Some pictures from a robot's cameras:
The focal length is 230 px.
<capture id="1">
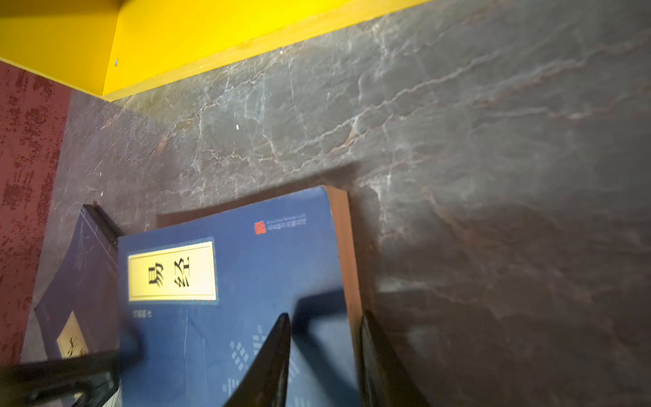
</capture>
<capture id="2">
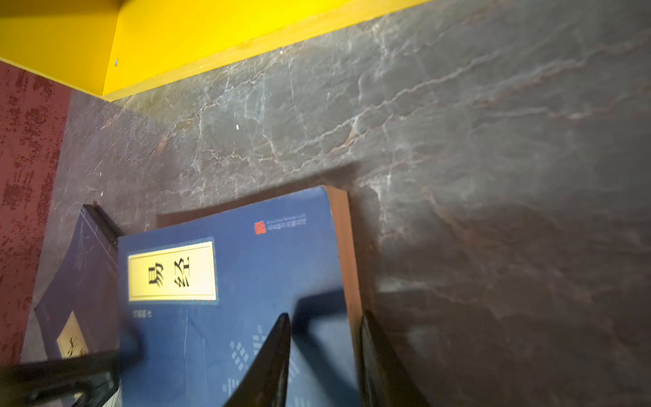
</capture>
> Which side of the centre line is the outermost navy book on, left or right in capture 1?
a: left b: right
a
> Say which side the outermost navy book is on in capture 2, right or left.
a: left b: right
a
